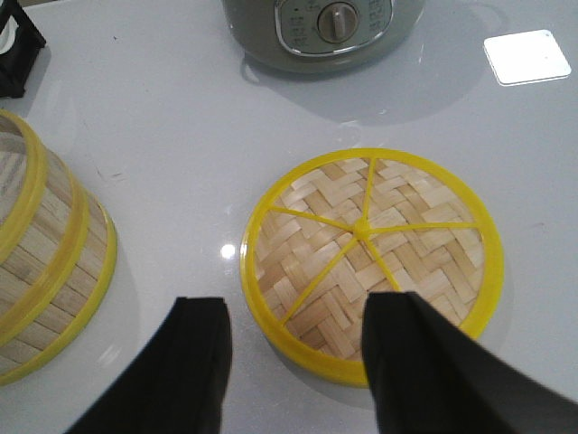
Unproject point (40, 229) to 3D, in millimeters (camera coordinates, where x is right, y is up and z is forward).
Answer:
(-188, -17, 342)

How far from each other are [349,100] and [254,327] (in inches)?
11.03

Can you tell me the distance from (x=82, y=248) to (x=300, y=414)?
0.755ft

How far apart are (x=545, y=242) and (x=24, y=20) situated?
71.8 cm

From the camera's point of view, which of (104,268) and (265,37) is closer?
(104,268)

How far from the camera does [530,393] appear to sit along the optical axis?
0.230ft

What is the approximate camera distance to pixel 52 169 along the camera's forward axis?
1.236 feet

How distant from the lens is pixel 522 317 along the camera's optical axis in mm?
352

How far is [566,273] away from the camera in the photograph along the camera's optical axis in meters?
0.36

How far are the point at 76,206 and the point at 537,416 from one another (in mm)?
398

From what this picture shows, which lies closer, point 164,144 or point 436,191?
point 436,191

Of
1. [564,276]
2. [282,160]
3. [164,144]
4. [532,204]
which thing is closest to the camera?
[564,276]

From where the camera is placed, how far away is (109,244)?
17.13 inches

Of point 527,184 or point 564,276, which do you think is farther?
point 527,184

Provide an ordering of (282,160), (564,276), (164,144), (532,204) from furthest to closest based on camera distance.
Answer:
(164,144), (282,160), (532,204), (564,276)

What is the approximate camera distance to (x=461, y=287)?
347 mm

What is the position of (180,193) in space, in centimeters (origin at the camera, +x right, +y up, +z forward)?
(-11.4, 1.4, 47.9)

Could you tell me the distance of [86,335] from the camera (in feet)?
1.32

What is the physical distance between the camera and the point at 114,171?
20.17 inches

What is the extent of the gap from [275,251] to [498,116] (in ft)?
0.91

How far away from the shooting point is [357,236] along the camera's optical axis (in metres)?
0.37

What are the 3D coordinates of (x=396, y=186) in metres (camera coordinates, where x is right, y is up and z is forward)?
(0.100, 0.018, 0.404)

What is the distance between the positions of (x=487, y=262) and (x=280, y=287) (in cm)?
16.8
